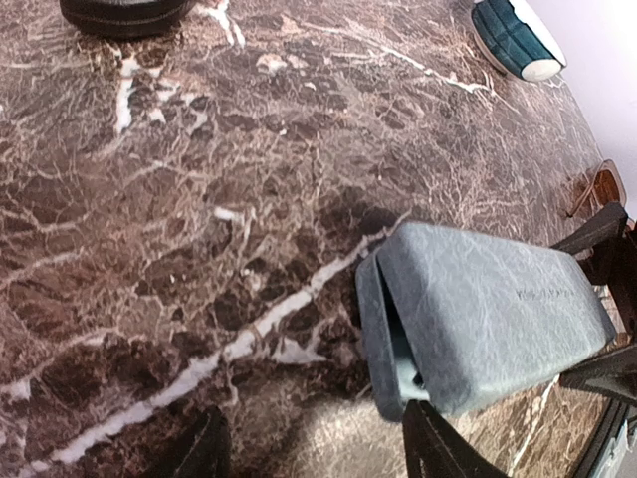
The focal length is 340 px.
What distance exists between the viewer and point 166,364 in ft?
0.32

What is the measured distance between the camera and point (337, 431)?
0.12 m

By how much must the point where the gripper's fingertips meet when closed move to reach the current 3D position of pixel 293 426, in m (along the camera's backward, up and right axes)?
(-0.016, -0.012, -0.008)

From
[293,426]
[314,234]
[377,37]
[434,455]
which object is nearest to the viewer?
[434,455]

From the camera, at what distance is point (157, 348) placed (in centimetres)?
9.7

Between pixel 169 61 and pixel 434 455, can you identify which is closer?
pixel 434 455

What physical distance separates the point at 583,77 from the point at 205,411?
779mm

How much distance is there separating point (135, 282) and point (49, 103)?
8.0 centimetres

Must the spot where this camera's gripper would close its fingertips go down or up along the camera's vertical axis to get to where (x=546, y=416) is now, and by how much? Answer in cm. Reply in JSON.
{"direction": "down", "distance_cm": 6.9}

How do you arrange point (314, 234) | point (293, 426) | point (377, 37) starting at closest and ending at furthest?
point (293, 426)
point (314, 234)
point (377, 37)

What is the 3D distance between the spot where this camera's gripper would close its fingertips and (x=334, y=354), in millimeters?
34

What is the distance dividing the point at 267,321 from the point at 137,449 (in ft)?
0.21

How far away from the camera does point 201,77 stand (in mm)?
131

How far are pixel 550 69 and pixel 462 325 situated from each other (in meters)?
0.29

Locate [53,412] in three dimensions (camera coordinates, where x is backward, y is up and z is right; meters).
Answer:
(-0.075, -0.053, -0.079)

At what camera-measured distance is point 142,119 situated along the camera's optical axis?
11.5 centimetres

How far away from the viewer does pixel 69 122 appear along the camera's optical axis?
0.10 metres

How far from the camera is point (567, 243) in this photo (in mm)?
182

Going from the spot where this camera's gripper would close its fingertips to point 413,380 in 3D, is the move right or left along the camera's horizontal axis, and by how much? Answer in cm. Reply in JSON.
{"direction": "right", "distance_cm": 3.1}

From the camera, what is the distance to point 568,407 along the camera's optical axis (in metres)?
0.19

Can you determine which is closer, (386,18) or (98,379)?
(98,379)

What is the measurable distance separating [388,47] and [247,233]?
0.17m

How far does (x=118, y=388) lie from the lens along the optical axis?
0.09 meters

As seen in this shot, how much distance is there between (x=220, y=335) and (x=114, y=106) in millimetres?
95

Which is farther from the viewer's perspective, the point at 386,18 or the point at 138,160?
the point at 386,18

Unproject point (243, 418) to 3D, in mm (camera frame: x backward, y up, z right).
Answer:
(-102, -59, -22)

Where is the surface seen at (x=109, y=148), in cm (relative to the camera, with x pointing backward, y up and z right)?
(-10.6, 3.3, -7.2)
